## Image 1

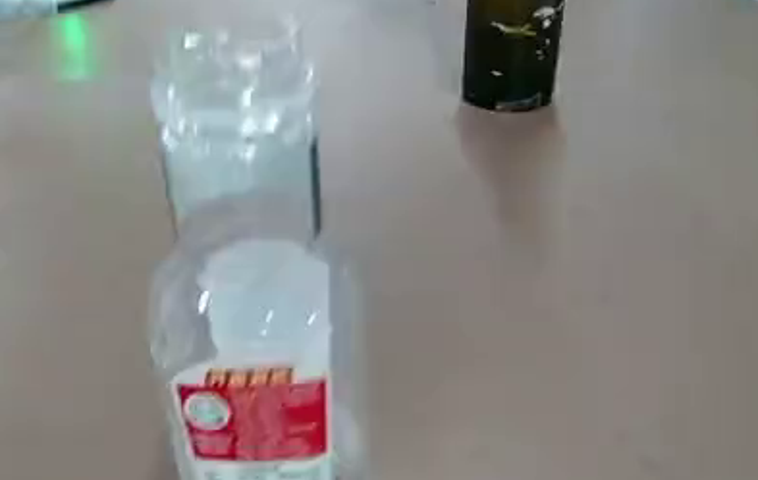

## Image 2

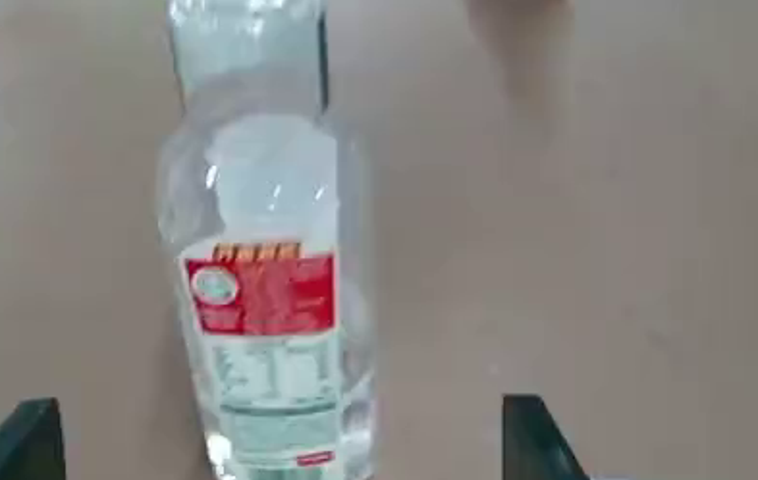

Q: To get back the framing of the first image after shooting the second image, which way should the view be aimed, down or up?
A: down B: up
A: B
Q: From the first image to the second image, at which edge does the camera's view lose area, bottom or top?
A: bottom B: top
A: B
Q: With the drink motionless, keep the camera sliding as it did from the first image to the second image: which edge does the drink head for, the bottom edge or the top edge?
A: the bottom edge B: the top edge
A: B
